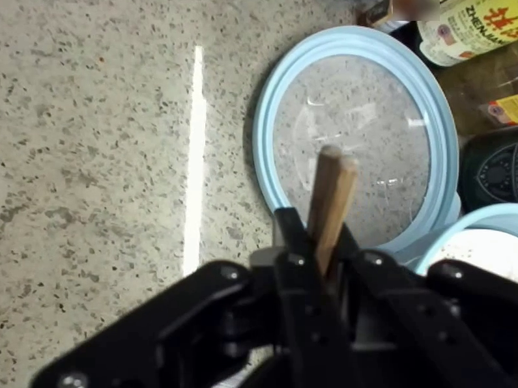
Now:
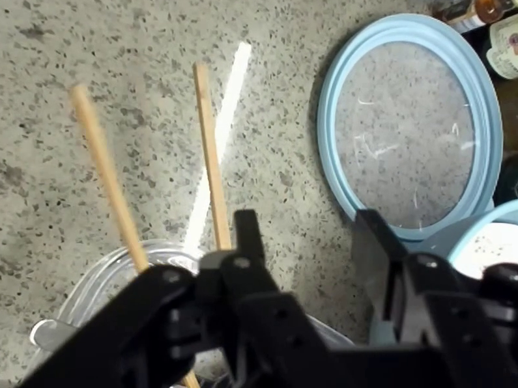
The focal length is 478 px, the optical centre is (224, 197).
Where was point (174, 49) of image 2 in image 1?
[87, 134]
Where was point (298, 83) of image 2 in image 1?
[227, 131]
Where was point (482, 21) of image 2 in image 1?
[405, 19]
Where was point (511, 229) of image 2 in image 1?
[473, 234]
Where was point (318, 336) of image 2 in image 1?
on the gripper
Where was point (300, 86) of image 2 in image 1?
[230, 134]
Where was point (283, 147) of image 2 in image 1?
[224, 200]
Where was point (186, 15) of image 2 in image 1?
[92, 95]
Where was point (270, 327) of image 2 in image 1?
on the gripper
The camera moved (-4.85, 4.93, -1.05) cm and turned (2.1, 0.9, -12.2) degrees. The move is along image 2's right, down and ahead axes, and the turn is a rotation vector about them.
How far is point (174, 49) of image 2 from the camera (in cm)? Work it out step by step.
Same point in image 1: (87, 134)
Lens distortion: small
With the camera's turn undone = (87, 134) rotated by (-2.1, -0.9, 12.2) degrees = (94, 123)
Parallax in x = 94 - 174 = -80 px
Pixels from centre = 94 - 224 = -130 px
Depth = (focal length * move right - pixels from centre * move ahead) / parallax = (478 * (-4.85) - (-130) * (-1.05)) / (-80) = (-2318.3 - 136.5) / (-80) = -2454.8 / (-80) = 30.7 cm
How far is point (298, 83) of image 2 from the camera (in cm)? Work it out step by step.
Same point in image 1: (227, 131)
Lens distortion: small
With the camera's turn undone = (227, 131) rotated by (-2.1, -0.9, 12.2) degrees = (232, 150)
Parallax in y = 150 - 83 = 67 px
Pixels from centre = 150 - 197 = -47 px
Depth = (focal length * move down - pixels from centre * move ahead) / parallax = (478 * 4.93 - (-47) * (-1.05)) / 67 = (2356.54 - 49.35) / 67 = 2307.19 / 67 = 34.4 cm
